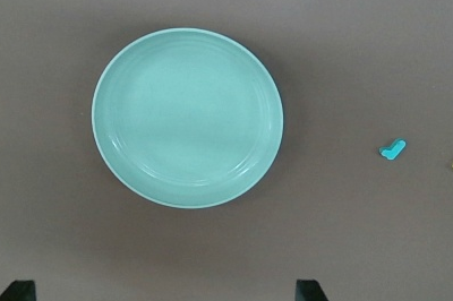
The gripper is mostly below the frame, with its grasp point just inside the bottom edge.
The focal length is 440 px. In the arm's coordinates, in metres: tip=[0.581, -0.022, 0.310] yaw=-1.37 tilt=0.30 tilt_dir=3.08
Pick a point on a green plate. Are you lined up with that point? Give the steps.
Green plate: at (187, 112)
Where the gripper would land: (207, 73)
Offset right in the image ~ -0.022 m
Offset up in the image ~ -0.042 m
Image right, in the arm's axes = (cos(yaw), sin(yaw)) = (cos(-1.37), sin(-1.37)) = (0.199, -0.980)
Image up, in the arm's axes = (-sin(yaw), cos(yaw)) = (0.980, 0.199)
Move = offset right * image right + offset up * image up = -0.022 * (0.199, -0.980) + (-0.042) * (0.980, 0.199) = (-0.046, 0.013) m
New position = tip + move = (0.581, -0.022) + (-0.046, 0.013) = (0.535, -0.009) m
Length of the move = sqrt((-0.046)**2 + 0.013**2) = 0.048 m
Lined up (within 0.02 m)? 0.048 >= 0.02, so no
